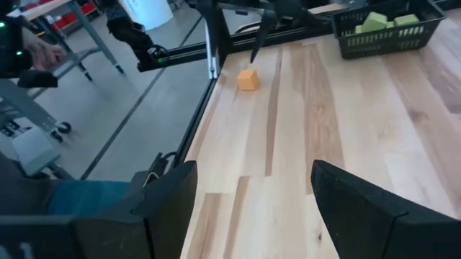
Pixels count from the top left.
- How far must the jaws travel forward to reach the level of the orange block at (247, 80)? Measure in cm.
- 35.0 centimetres.
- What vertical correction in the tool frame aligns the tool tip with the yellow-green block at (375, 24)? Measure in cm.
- Up by 9.1 centimetres.
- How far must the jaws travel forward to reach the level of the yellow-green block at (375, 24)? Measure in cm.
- 36.0 centimetres.
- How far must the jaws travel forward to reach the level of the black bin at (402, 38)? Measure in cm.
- 31.6 centimetres.
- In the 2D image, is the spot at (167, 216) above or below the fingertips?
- Below.
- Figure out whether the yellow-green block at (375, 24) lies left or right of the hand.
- Right.
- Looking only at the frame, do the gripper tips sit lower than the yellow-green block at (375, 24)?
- Yes.
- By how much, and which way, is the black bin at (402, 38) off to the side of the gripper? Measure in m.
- Right by 0.267 metres.
